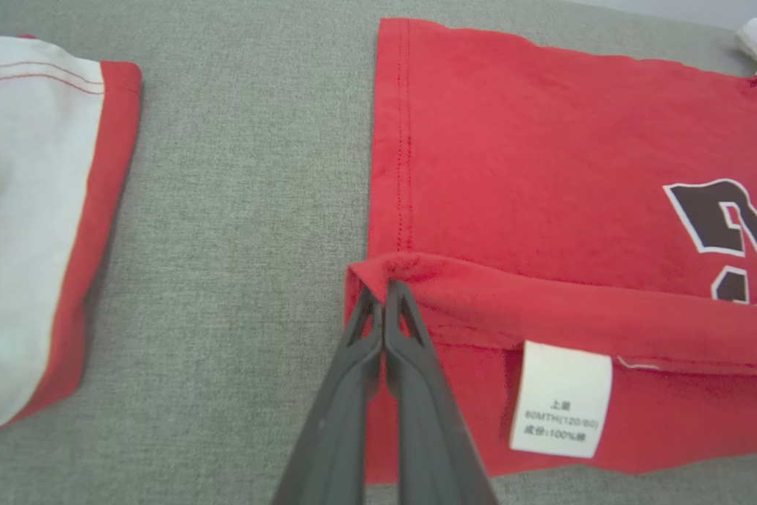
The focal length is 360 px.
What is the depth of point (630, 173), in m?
0.16
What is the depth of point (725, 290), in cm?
13.9
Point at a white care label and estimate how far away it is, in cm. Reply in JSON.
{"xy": [561, 398], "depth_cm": 9.9}
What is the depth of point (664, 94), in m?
0.20
